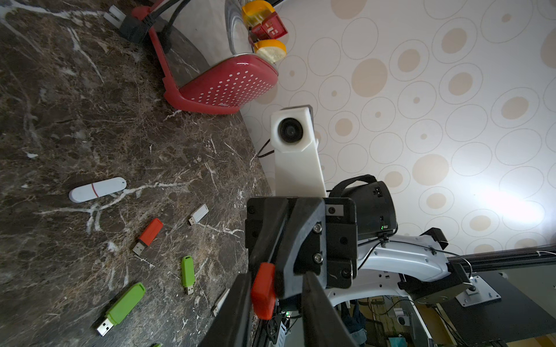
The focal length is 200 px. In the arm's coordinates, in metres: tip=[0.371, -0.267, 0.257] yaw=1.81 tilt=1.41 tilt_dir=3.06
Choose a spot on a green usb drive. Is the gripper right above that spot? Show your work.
Green usb drive: at (130, 299)
Going straight down, the gripper lands at: (275, 283)
Gap right in the picture ~ 0.068 m, ignoring height (the point only appears left of the landing spot because of the viewpoint)
Gap up in the picture ~ 0.028 m, ignoring height (the point only appears below the landing spot because of the viewpoint)
Picture right, in the arm's axes = (cos(yaw), sin(yaw)) = (cos(1.81), sin(1.81)) = (-0.237, 0.972)
Picture up, in the arm's axes = (-sin(yaw), cos(yaw)) = (-0.972, -0.237)
Move = gap right * picture right + gap up * picture up = 0.068 * (-0.237, 0.972) + 0.028 * (-0.972, -0.237) = (-0.043, 0.059) m
Goal = tip + move = (0.371, -0.267) + (-0.043, 0.059) = (0.328, -0.208) m
Length of the move = sqrt((-0.043)**2 + 0.059**2) = 0.073 m
Lined up (within 0.02 m)? 0.073 >= 0.02, so no
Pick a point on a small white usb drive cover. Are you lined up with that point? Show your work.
Small white usb drive cover: at (101, 188)
Going straight down, the gripper lands at: (275, 283)
Gap right in the picture ~ -0.023 m
Gap up in the picture ~ 0.124 m
Picture right, in the arm's axes = (cos(yaw), sin(yaw)) = (cos(1.81), sin(1.81)) = (-0.237, 0.972)
Picture up, in the arm's axes = (-sin(yaw), cos(yaw)) = (-0.972, -0.237)
Move = gap right * picture right + gap up * picture up = -0.023 * (-0.237, 0.972) + 0.124 * (-0.972, -0.237) = (-0.115, -0.052) m
Goal = tip + move = (0.371, -0.267) + (-0.115, -0.052) = (0.256, -0.319) m
Length of the move = sqrt((-0.115)**2 + (-0.052)**2) = 0.126 m
Lined up (within 0.02 m)? 0.126 >= 0.02, so no
